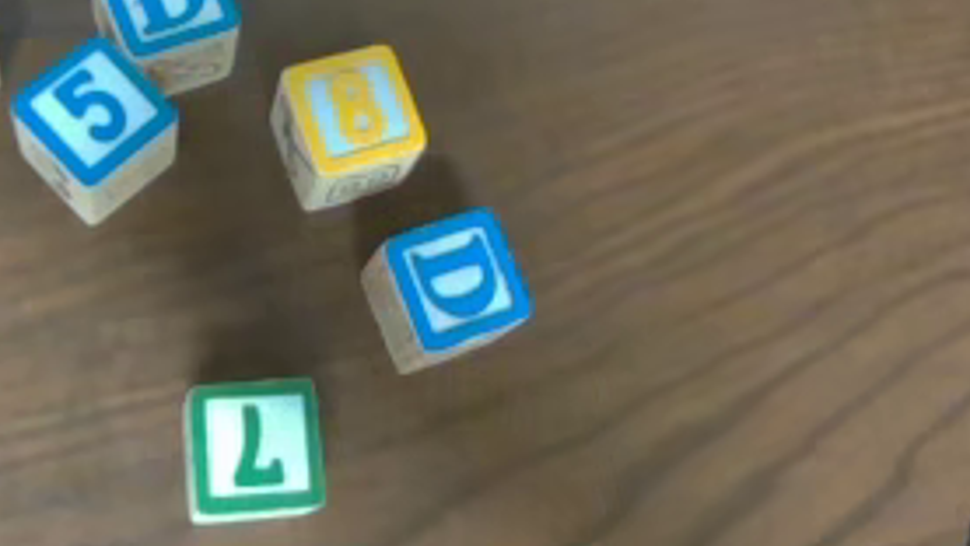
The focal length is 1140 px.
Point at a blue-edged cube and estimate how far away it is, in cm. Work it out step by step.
Location: (449, 295)
Edges: (421, 229), (469, 349)
Span in the image = sqrt((469 - 421)^2 + (349 - 229)^2) = 129 px
Real span: about 3.2 cm
Depth = focal length * real span / span in the image = 1140 * 3.2 / 129 = 28.3 cm
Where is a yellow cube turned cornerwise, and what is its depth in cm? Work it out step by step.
Location: (348, 124)
Edges: (282, 146), (412, 103)
Span in the image = sqrt((412 - 282)^2 + (146 - 103)^2) = 137 px
Real span: about 3.5 cm
Depth = focal length * real span / span in the image = 1140 * 3.5 / 137 = 29.1 cm
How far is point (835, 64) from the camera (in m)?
0.363
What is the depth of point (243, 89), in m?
0.320
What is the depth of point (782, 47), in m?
0.360
